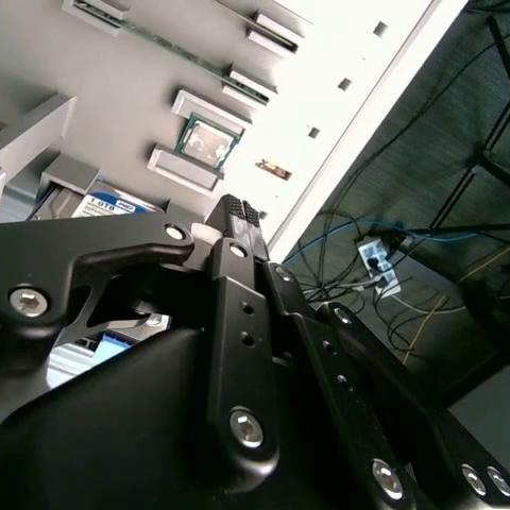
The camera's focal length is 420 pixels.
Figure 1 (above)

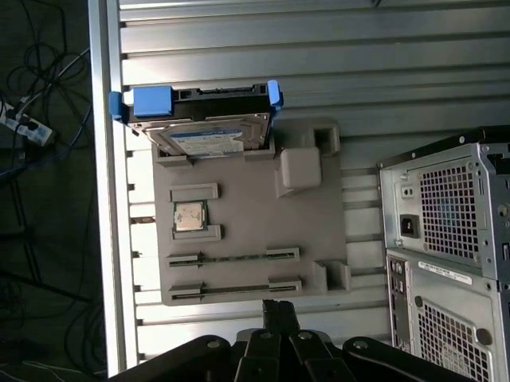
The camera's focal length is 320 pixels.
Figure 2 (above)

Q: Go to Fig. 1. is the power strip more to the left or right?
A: right
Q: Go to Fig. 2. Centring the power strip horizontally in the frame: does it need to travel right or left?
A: right
